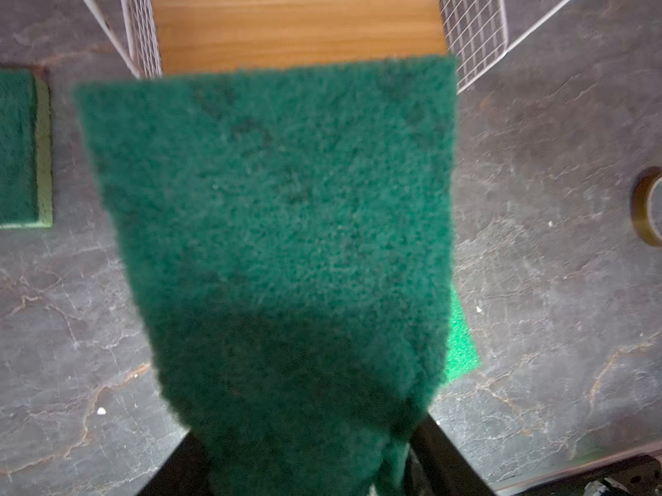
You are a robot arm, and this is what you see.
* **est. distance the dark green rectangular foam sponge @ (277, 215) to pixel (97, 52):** 314 millimeters.
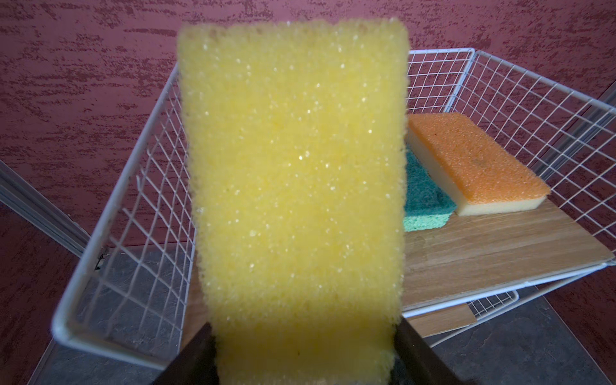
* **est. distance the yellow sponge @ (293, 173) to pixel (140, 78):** 390 millimeters.
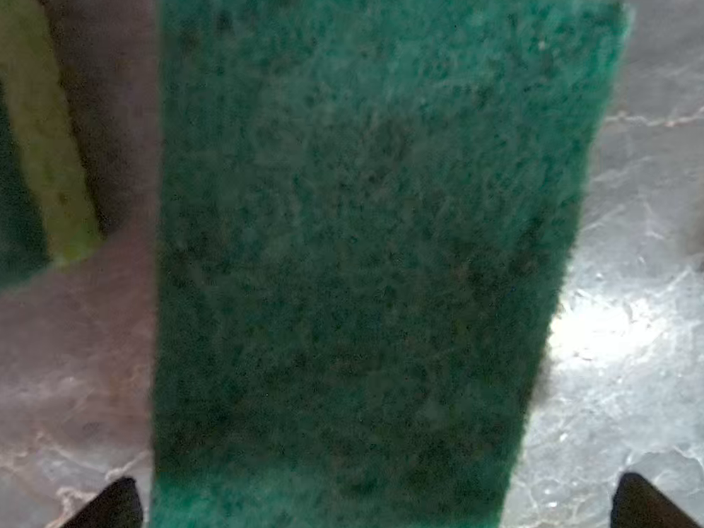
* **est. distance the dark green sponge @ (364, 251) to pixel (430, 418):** 31 millimeters.
